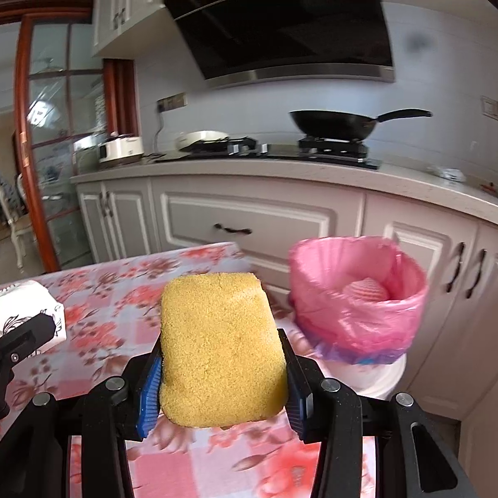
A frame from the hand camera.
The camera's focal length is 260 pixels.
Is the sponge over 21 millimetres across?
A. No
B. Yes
B. Yes
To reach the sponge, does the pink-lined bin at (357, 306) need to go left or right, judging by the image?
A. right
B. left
B. left
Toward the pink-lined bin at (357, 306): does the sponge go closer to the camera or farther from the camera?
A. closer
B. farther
B. farther
